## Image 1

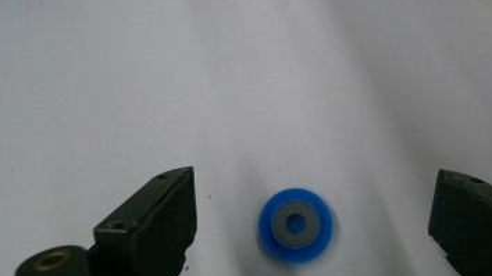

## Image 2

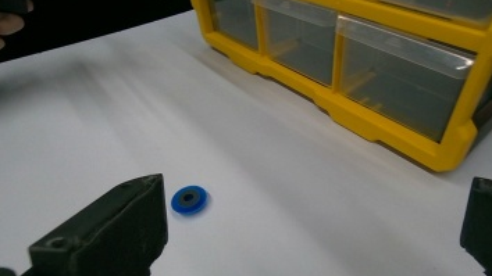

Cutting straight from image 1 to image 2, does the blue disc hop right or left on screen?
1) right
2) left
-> 2)
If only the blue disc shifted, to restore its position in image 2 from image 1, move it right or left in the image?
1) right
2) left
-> 2)
